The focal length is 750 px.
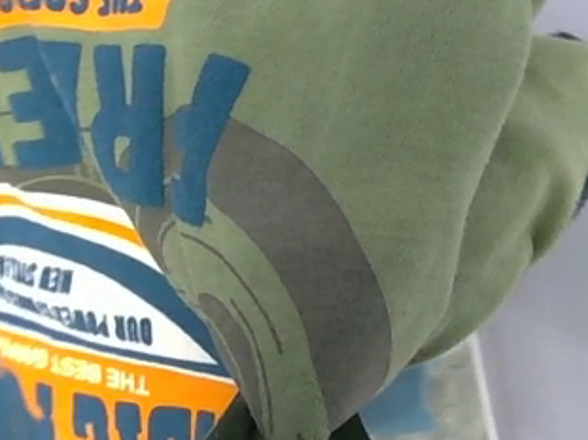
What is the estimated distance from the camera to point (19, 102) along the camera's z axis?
22.8cm

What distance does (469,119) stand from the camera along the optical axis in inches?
5.40

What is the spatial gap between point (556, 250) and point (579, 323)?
0.115ft

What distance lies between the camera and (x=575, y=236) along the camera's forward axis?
32.4 cm

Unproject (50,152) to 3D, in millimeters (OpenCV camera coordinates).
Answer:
(-72, -20, 225)

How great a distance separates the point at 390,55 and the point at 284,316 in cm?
5.6

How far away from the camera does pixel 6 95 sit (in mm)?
230

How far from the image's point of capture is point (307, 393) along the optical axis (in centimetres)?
11.3

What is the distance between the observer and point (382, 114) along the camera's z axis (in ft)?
0.453

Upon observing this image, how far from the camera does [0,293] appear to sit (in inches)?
8.89

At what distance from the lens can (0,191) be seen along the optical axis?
23.0cm

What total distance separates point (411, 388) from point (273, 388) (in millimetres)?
253

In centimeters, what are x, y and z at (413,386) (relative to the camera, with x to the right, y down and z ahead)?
(5.8, 8.1, 35.3)

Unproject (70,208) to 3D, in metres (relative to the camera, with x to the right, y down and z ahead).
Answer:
(-0.065, -0.003, 0.221)

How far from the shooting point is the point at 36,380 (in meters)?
0.219

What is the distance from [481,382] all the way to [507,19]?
264mm

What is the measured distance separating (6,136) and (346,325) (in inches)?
6.00
